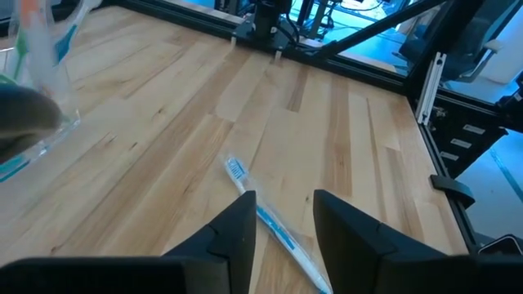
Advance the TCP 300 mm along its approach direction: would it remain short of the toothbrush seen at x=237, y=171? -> no
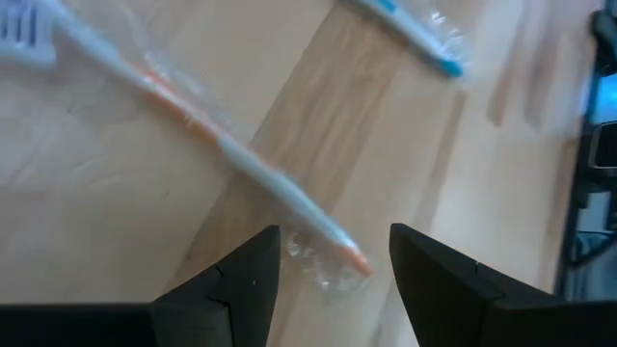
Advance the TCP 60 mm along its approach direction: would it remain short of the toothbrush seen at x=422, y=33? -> yes
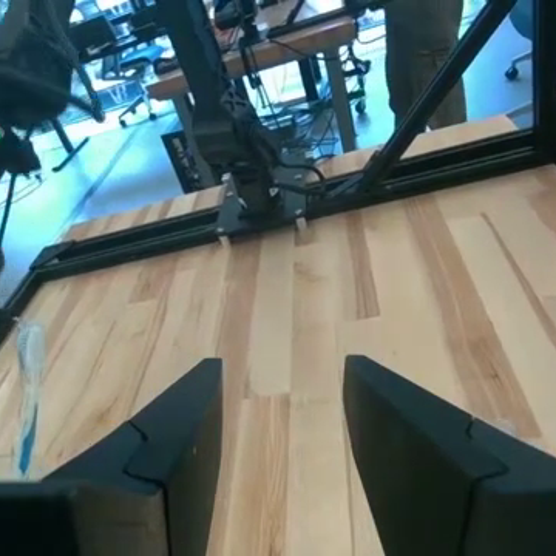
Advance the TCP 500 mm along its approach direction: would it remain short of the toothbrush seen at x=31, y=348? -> no
